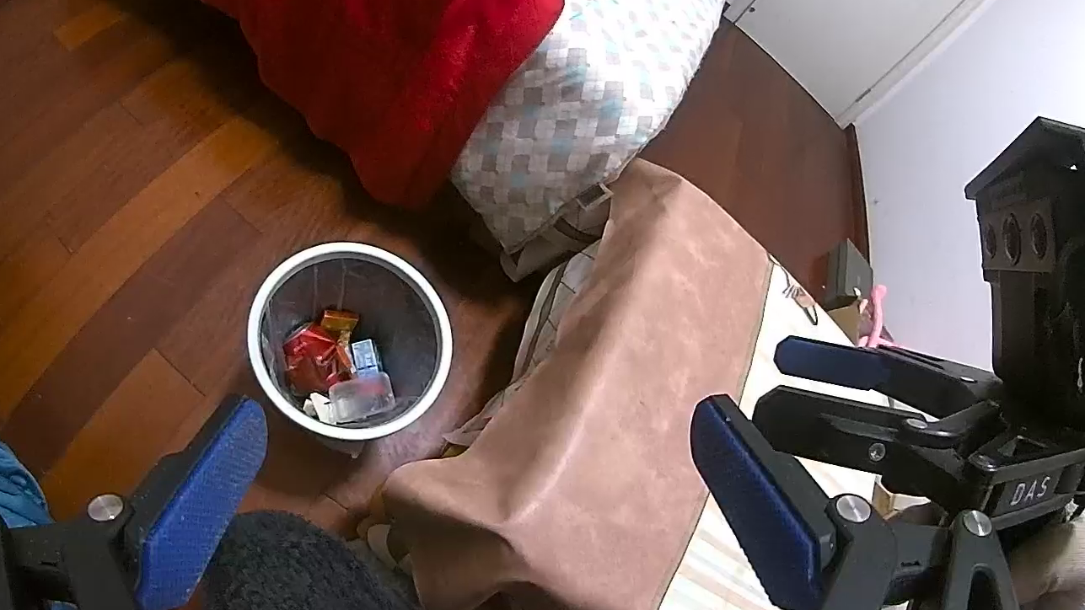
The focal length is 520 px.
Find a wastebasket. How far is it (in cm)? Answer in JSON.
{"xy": [259, 350], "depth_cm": 52.8}
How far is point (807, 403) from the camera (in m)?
0.111
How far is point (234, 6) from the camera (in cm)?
81.1
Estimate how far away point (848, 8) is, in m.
1.824
